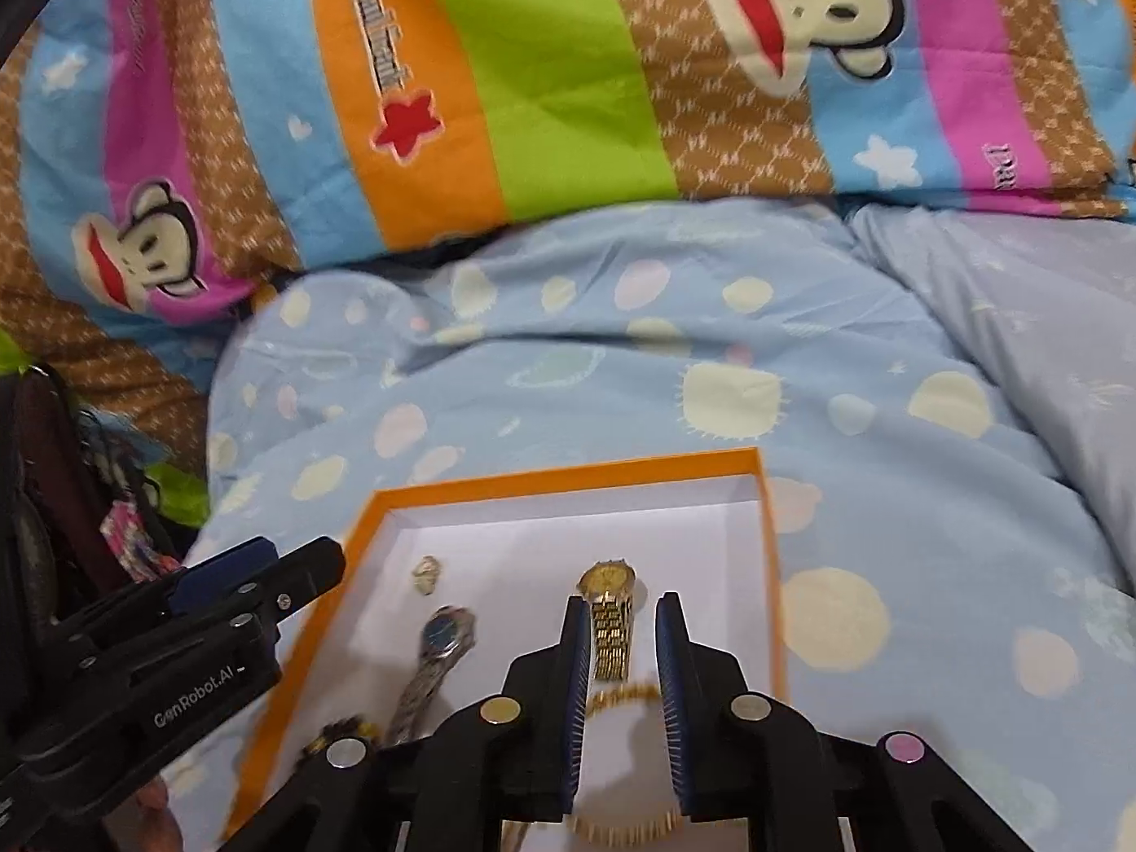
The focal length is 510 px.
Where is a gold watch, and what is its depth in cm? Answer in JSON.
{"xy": [607, 586], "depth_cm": 19.7}
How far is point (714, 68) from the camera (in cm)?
30.8
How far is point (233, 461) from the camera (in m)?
0.50
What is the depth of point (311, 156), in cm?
35.2
